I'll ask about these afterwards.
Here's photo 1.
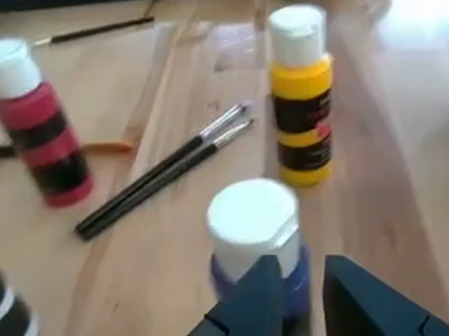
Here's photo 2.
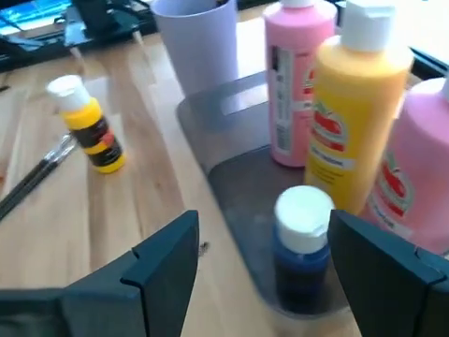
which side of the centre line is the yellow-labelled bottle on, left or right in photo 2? left
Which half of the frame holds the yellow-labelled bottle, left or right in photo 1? right
